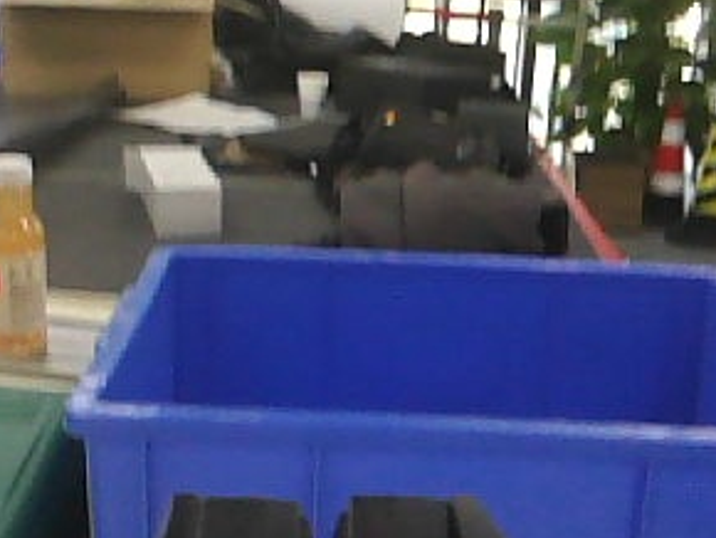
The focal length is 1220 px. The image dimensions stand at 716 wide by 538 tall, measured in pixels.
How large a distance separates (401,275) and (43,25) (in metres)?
1.82

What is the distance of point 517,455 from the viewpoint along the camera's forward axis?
698 millimetres

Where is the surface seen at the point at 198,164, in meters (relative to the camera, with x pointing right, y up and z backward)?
(-0.233, 0.154, -1.775)

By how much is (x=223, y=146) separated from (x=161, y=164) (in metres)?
0.50

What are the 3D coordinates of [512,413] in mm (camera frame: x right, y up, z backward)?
(130, -122, -1037)

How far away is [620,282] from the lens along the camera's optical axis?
1.01 meters

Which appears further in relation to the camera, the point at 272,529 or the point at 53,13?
the point at 53,13

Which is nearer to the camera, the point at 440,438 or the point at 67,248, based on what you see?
the point at 440,438

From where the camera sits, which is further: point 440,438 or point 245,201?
point 245,201

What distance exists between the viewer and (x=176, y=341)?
3.328 feet

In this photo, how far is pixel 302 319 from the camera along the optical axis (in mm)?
1018

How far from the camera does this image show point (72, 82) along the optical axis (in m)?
2.66

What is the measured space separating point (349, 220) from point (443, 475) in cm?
76.3

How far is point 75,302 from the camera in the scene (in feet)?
4.43

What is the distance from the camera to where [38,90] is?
2649 millimetres

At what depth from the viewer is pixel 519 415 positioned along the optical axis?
1037 millimetres

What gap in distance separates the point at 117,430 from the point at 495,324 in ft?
1.36

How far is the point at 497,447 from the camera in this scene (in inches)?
27.23

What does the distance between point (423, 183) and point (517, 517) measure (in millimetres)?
826

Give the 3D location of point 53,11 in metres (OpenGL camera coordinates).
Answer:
(-0.651, 0.552, -2.592)

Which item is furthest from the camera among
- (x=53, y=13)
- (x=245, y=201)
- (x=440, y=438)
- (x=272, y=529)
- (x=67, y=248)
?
(x=53, y=13)

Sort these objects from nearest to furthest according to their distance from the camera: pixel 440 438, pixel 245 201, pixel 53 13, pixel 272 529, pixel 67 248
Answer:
pixel 272 529
pixel 440 438
pixel 67 248
pixel 245 201
pixel 53 13

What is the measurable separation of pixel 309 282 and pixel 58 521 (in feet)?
0.94
